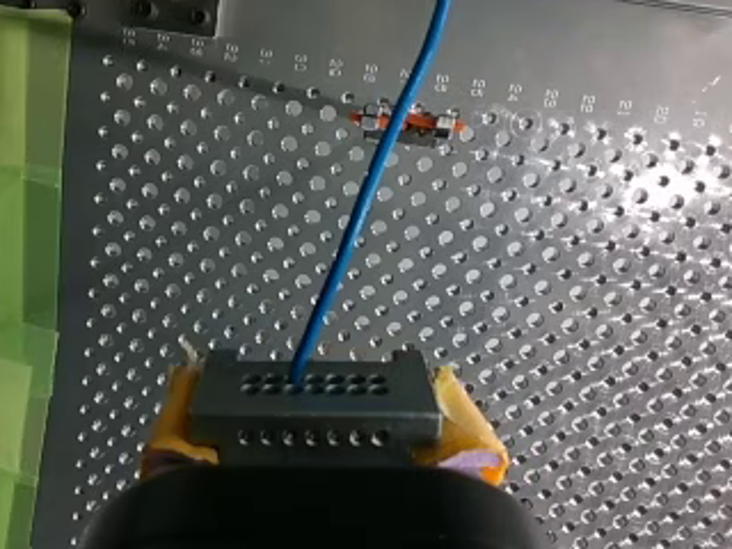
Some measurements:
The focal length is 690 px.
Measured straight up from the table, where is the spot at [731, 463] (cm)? roughly 0.0 centimetres
